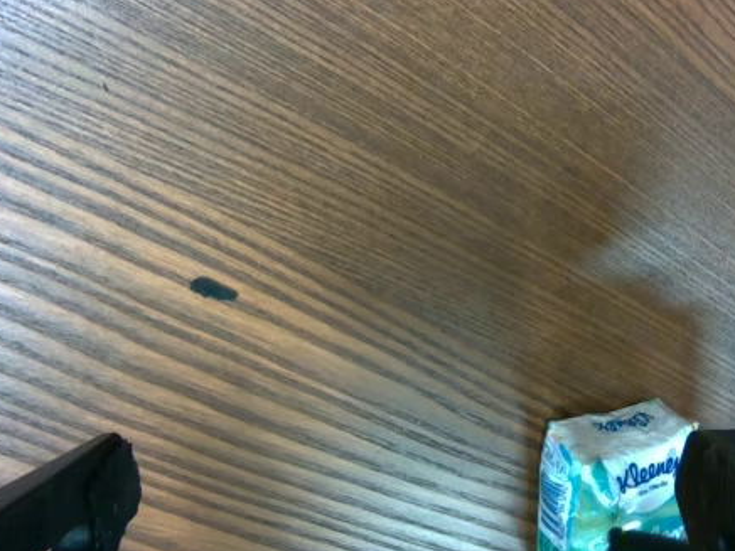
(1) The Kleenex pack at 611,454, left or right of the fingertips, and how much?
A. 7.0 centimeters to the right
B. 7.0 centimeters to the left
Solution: A
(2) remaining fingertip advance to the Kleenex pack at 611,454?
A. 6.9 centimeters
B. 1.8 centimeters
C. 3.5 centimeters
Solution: A
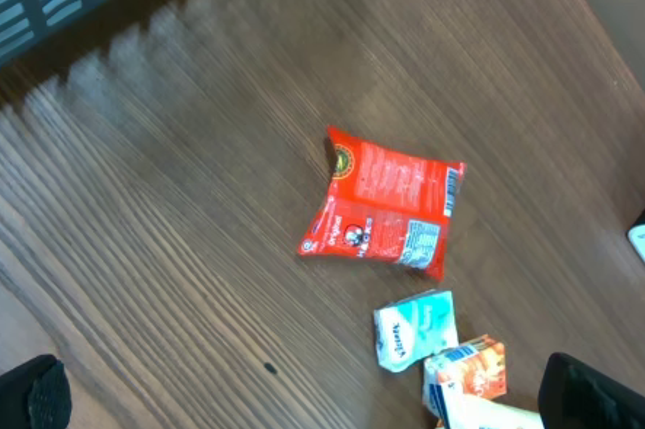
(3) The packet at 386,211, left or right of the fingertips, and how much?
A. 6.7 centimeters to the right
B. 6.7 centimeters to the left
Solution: A
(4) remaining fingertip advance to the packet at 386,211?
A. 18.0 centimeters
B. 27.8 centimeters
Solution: B
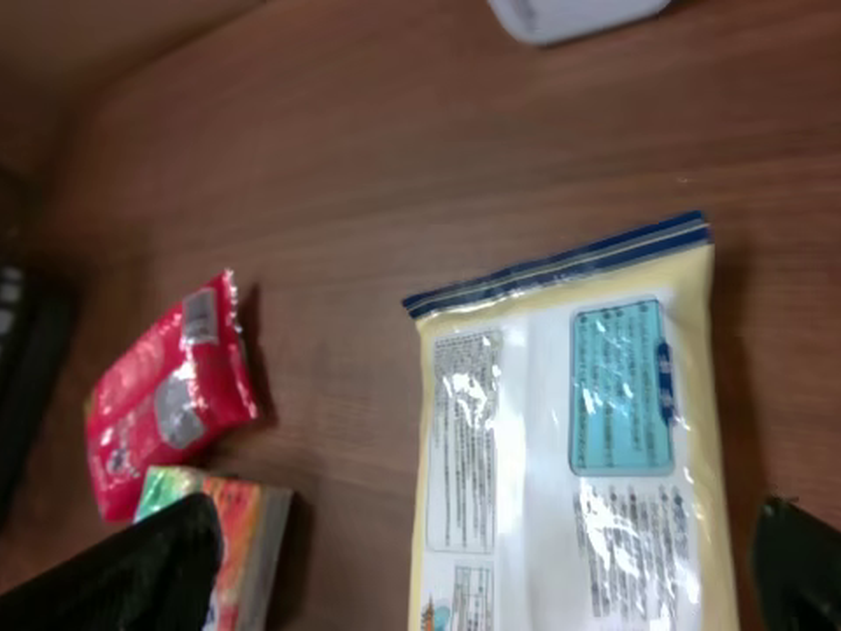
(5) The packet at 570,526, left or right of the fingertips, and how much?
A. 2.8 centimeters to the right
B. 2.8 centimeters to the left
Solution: A
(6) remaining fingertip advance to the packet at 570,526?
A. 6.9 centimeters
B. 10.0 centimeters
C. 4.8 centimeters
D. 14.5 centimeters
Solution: A
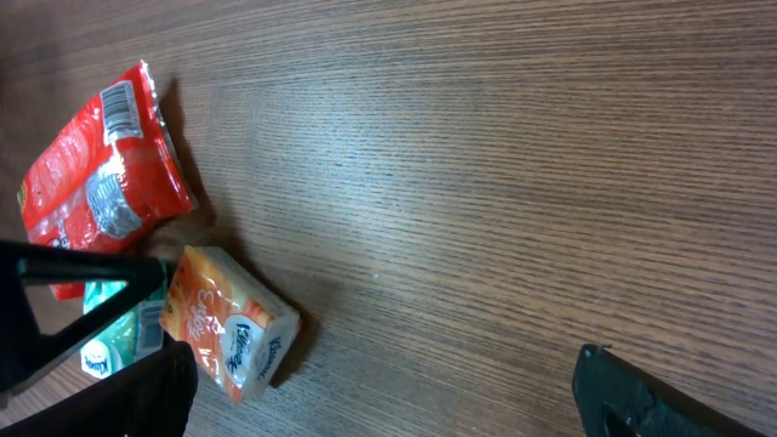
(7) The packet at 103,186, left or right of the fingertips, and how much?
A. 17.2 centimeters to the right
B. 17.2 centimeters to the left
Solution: B
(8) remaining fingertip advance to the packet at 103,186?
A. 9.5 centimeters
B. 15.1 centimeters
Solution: B
